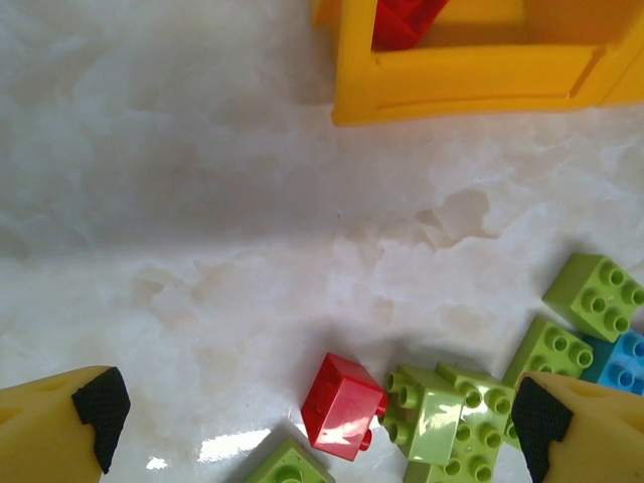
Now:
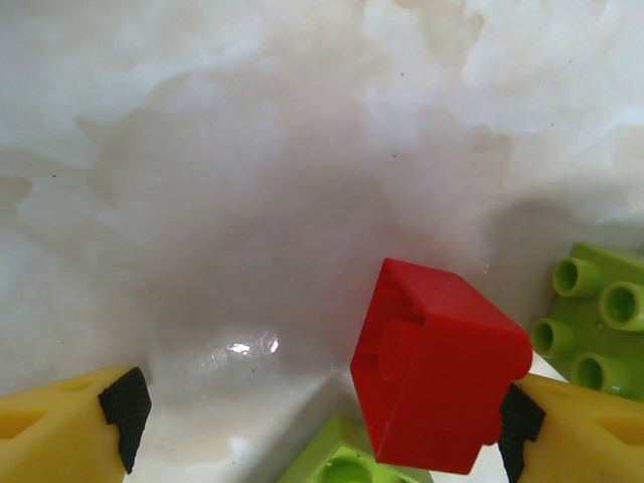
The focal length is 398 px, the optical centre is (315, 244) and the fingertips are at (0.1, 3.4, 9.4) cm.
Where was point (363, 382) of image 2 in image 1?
[308, 415]
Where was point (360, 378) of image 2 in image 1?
[306, 414]
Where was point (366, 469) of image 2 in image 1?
[299, 474]
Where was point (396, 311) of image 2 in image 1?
[329, 378]
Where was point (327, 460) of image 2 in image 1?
[280, 460]
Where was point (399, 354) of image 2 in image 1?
[328, 395]
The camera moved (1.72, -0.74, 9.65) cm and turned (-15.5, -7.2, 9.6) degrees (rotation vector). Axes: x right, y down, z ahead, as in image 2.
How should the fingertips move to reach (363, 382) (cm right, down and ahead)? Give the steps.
Match in image 1: (308, 415)
Lens distortion: small
Corrected for the turn = (308, 415) rotated by (15.5, 7.2, -9.6) degrees = (375, 294)
Disparity in y = 294 − 382 = -88 px
Pixels from centre = 294 − 244 = 50 px
Depth = (focal length × move down − pixels from centre × move ahead) / disparity = (398 × (-0.74) − 50 × 9.65) / (-88) = (-294.52 − 482.5) / (-88) = -777.02 / (-88) = 8.8 cm
Right of the camera = (x − centre x) × depth / focal length = (363 − 315) × 8.8 / 398 = 1.1 cm
Down from the camera = (y − centre y) × depth / focal length = (382 − 244) × 8.8 / 398 = 3.1 cm
Offset = (right, down, depth) − fingertips = (1.1, 3.1, 8.8) − (0.1, 3.4, 9.4) = (1.0, -0.3, -0.6) cm
Would closing now pinch that exact spot? yes
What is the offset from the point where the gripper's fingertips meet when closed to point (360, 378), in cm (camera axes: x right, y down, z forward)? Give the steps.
Match in image 1: (306, 414)
Lens distortion: small
Corrected for the turn = (306, 414) rotated by (15.5, 7.2, -9.6) degrees = (373, 294)
Disparity in y = 294 − 378 = -84 px
Pixels from centre = 294 − 244 = 50 px
Depth = (focal length × move down − pixels from centre × move ahead) / disparity = (398 × (-0.74) − 50 × 9.65) / (-84) = (-294.52 − 482.5) / (-84) = -777.02 / (-84) = 9.3 cm
Right of the camera = (x − centre x) × depth / focal length = (360 − 315) × 9.3 / 398 = 1.1 cm
Down from the camera = (y − centre y) × depth / focal length = (378 − 244) × 9.3 / 398 = 3.1 cm
Offset = (right, down, depth) − fingertips = (1.1, 3.1, 9.3) − (0.1, 3.4, 9.4) = (1.0, -0.3, -0.1) cm
Would closing now pinch that exact spot? yes
